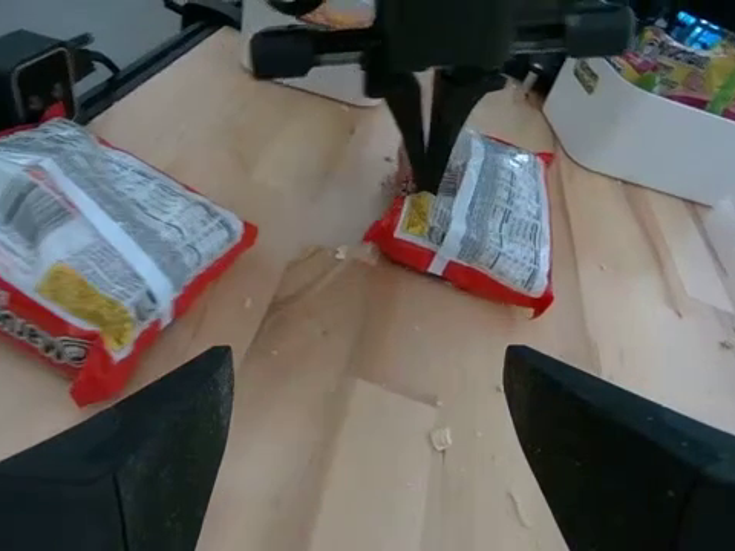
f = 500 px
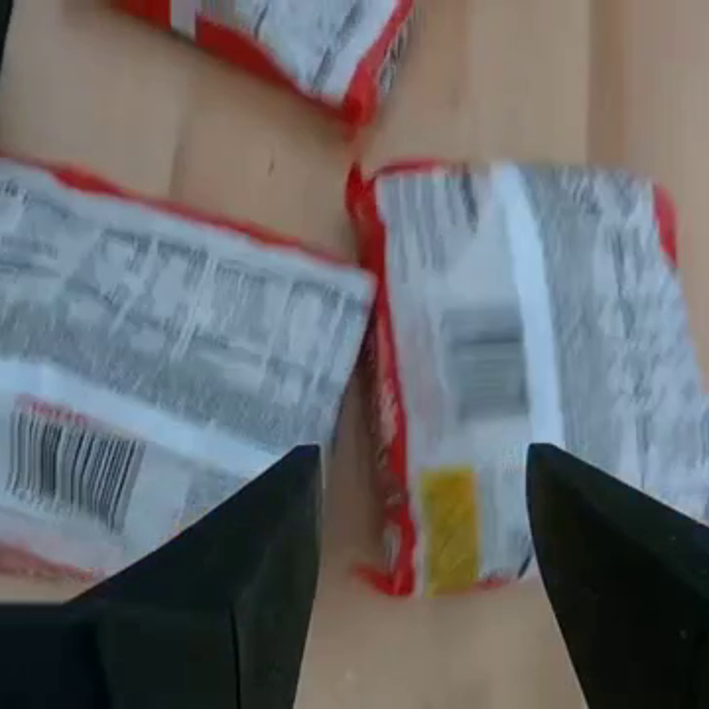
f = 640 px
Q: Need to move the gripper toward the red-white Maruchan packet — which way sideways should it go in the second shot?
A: right
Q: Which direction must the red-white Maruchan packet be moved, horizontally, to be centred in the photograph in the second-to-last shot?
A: right
